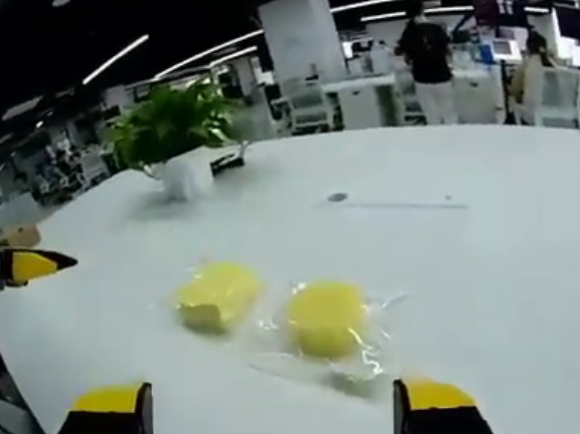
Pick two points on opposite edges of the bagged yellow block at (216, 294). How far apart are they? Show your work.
Physical span ~ 8.0 cm
Edge pixels: (196, 276), (241, 318)
Span in the image = sqrt((241 - 196)**2 + (318 - 276)**2) = 62 px
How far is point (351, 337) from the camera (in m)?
0.28
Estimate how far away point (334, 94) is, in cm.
304.7
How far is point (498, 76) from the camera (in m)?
2.38
